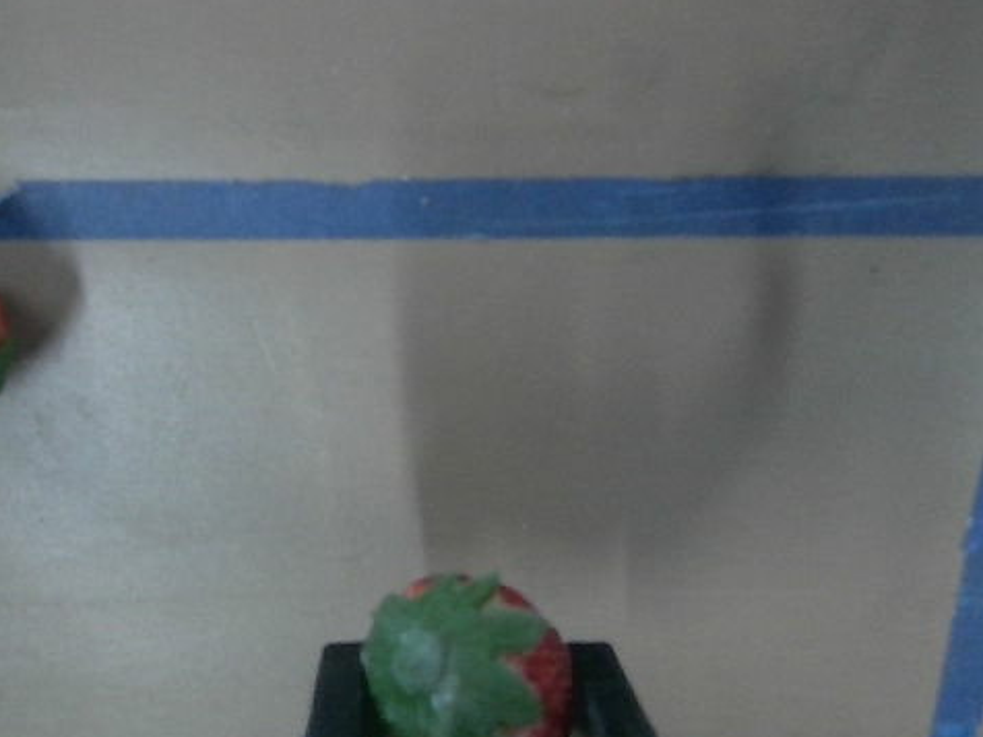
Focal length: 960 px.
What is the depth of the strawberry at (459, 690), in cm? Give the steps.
Physical size: about 2.8 cm
Endpoints: (370, 690), (571, 690)
Size in the image = 571 - 370 = 201 px
Depth = focal length * physical size / size in the image = 960 * 2.8 / 201 = 13.4 cm
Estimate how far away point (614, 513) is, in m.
0.174
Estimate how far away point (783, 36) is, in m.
0.149
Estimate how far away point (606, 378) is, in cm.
16.7
